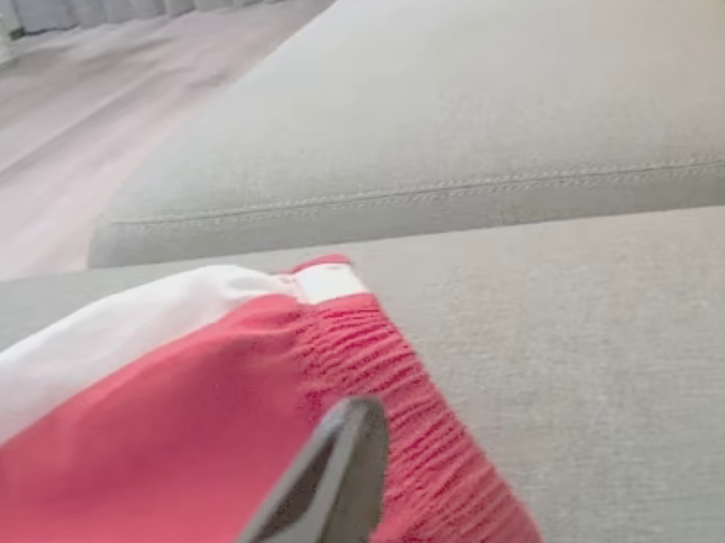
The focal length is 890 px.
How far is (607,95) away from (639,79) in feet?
0.138

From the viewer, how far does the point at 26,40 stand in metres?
4.178

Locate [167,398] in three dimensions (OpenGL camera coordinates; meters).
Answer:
(-0.041, -0.028, -0.200)

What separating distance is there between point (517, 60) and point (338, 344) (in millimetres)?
601

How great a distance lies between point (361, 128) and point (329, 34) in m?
0.360

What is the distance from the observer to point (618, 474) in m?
0.234

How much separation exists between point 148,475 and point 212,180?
1.646 feet

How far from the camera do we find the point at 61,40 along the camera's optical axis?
12.806 ft

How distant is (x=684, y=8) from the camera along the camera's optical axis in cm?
86.6

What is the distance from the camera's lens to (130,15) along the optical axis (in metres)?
4.100

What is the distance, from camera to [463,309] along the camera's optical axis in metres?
0.346

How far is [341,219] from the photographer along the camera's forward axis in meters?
0.639

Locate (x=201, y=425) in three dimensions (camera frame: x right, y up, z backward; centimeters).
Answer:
(-3.4, -3.4, -20.0)

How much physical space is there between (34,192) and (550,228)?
5.863ft

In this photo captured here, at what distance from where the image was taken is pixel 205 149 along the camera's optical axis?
0.737 m

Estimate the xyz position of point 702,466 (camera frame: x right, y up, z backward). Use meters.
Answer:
(0.093, -0.054, -0.228)

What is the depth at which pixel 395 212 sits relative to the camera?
0.626 m

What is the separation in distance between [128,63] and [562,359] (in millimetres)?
3110
